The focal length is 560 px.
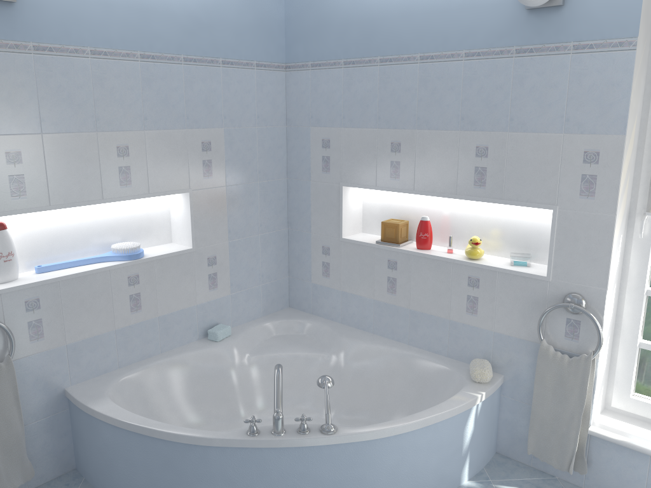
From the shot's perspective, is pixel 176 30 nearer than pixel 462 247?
Yes

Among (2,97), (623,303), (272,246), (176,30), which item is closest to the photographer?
(2,97)

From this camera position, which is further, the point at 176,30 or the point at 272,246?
the point at 272,246

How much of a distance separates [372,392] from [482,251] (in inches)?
40.0

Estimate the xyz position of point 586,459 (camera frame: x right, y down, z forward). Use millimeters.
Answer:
(1236, 1020, 2671)

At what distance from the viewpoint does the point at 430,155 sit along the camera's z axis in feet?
9.64

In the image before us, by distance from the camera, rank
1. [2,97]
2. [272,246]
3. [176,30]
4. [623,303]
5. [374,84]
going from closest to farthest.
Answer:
1. [2,97]
2. [623,303]
3. [176,30]
4. [374,84]
5. [272,246]

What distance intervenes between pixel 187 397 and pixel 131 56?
1802 mm

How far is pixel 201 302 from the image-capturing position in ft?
10.8

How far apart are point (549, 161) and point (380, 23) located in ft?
3.84

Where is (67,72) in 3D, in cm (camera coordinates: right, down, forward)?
(-116, -77, 253)

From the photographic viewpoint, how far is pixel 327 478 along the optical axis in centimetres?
240

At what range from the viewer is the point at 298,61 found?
3431 mm

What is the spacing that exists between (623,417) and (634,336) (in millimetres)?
412

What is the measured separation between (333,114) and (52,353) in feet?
6.45

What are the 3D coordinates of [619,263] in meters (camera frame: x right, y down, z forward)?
(1.34, 0.09, 2.56)

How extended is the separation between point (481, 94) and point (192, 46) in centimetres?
152

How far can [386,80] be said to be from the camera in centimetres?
304

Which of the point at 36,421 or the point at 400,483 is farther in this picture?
the point at 36,421

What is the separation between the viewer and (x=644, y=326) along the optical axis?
8.49 feet

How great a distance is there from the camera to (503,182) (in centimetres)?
271

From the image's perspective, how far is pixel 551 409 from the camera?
2676mm

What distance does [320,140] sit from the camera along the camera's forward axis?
3422mm
